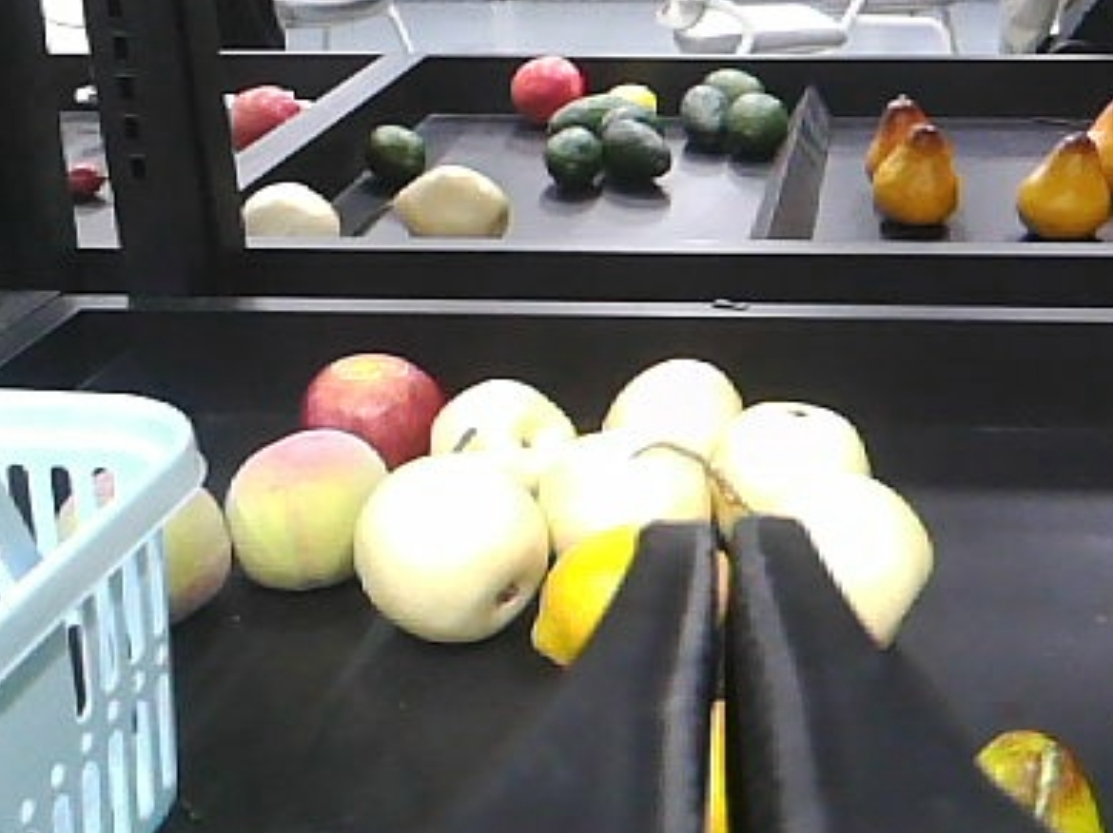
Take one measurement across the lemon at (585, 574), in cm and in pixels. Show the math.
True span ≈ 5.8 cm
Edge pixels: (543, 655), (610, 529)
Apparent span = √((610 - 543)² + (655 - 529)²) = 143 px
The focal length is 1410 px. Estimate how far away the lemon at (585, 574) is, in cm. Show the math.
Depth = focal length · true span / apparent span = 1410 · 5.8 / 143 = 57.2 cm
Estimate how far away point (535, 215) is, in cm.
126.8
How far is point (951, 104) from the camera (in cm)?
161.5
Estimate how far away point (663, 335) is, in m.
0.852
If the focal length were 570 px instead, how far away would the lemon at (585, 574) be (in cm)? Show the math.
Depth = focal length · true span / apparent span = 570 · 5.8 / 143 = 23.1 cm
